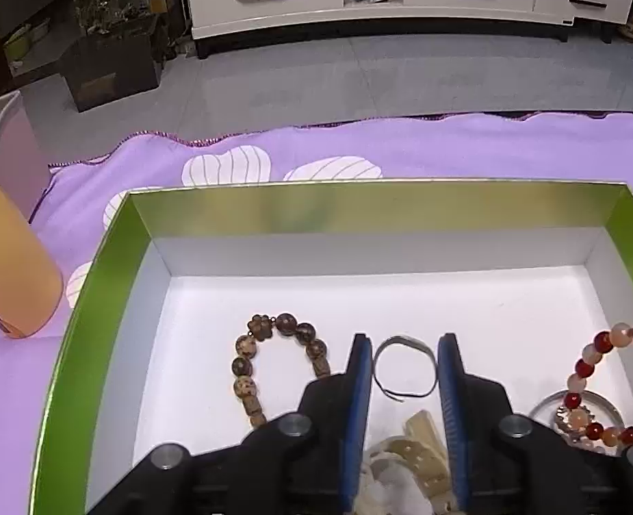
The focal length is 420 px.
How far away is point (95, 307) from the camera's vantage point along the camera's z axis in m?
0.18

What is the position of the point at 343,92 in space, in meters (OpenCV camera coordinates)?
(0.072, -0.531, 1.284)

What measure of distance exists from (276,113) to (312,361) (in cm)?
113.9

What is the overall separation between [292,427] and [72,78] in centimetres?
169.7

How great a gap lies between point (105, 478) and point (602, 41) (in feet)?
8.07

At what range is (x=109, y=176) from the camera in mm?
335

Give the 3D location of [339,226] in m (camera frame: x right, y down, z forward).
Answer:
(0.012, -0.016, 0.219)

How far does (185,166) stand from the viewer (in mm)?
340

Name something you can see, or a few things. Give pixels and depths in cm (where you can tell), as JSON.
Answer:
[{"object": "silver bangle", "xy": [600, 403]}, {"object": "thin grey ring", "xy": [402, 345]}, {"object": "cream bracelet", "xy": [409, 461]}, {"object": "brown bead bracelet", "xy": [280, 353]}, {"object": "green-rimmed box", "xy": [382, 197], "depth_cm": 20.2}]

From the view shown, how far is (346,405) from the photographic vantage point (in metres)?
0.09

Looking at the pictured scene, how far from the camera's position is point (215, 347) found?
0.749 feet

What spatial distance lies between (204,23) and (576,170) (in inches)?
60.81

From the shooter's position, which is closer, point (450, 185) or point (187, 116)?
point (450, 185)

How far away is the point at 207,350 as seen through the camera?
0.23 metres

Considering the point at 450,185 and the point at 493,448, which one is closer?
the point at 493,448

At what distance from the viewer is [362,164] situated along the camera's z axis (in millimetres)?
324

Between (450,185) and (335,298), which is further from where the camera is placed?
(335,298)

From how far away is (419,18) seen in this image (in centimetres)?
150.1
